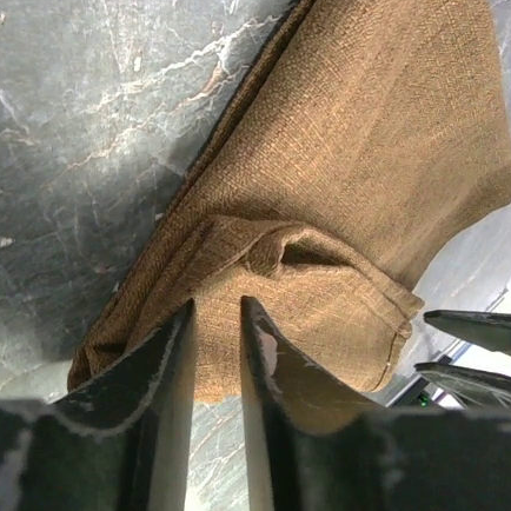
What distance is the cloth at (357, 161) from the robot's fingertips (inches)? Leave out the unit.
3.1
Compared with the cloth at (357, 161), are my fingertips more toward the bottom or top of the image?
bottom
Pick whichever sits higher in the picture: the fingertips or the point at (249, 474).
the fingertips
